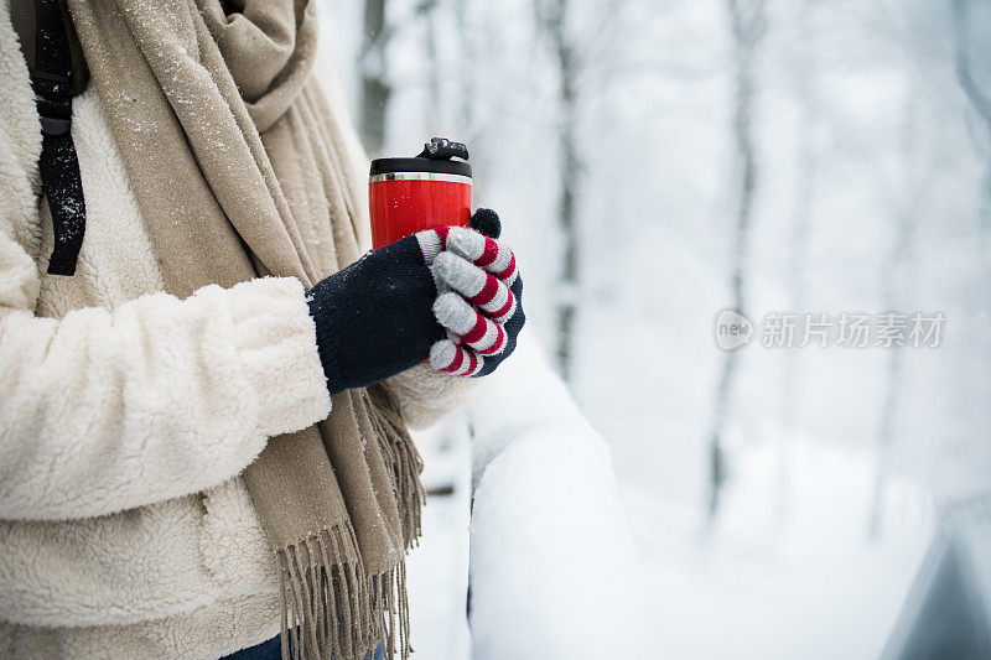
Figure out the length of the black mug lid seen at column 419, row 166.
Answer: I make the black mug lid seen at column 419, row 166 about 7.5 cm.
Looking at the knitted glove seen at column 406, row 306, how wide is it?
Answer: Around 9.0 cm across.
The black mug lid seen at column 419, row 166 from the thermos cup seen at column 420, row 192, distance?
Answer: 1.9 cm
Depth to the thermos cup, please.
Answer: The camera is 44.7 cm from the thermos cup.
